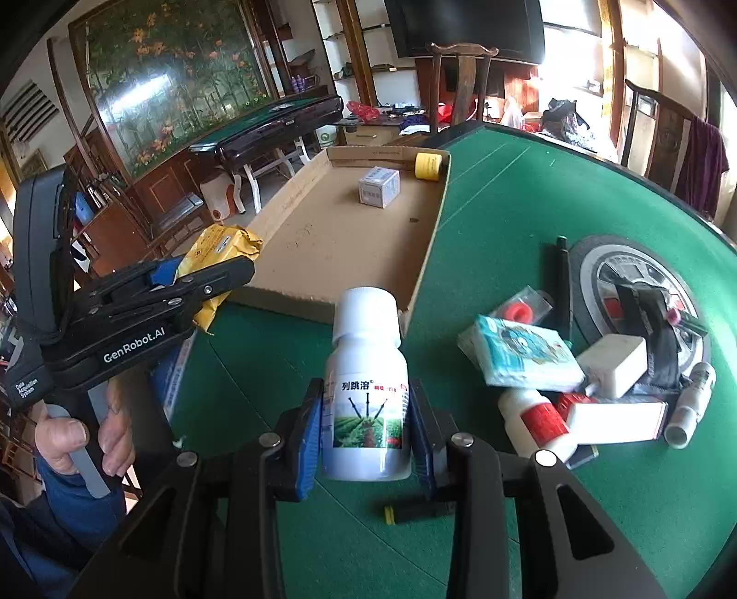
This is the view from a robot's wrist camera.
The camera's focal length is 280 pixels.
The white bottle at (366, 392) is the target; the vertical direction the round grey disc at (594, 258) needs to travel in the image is down.
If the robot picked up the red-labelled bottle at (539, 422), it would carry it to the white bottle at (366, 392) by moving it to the left in the frame.
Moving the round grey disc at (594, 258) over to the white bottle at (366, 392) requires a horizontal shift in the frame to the left.
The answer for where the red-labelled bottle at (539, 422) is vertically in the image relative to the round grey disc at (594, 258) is down.
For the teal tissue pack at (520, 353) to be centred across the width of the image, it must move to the left.
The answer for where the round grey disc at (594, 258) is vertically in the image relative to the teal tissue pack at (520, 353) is up.
